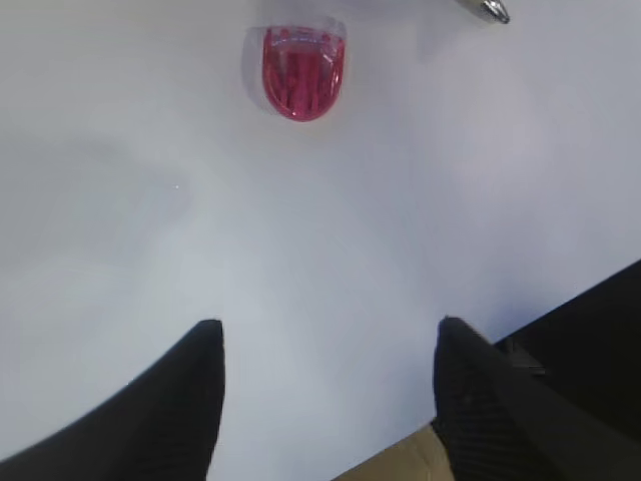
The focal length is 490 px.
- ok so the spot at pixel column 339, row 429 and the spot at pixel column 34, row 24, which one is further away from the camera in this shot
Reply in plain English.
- The spot at pixel column 339, row 429 is further away.
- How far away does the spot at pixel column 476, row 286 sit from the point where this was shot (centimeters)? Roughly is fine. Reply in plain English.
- Looks like 28 cm.
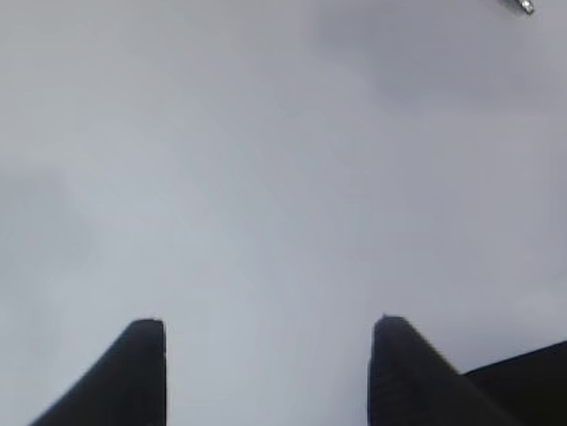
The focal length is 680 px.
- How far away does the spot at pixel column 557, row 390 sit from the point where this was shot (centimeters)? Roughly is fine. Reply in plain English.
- Looks like 39 cm.
